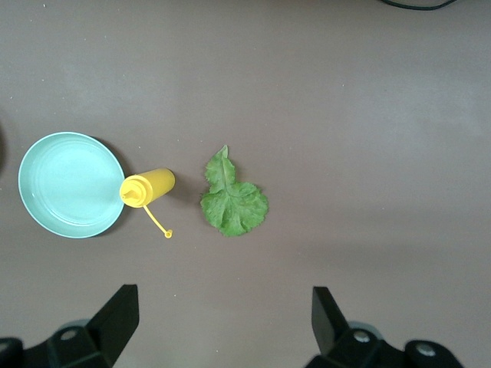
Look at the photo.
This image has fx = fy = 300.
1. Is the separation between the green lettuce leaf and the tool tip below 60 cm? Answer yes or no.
Yes.
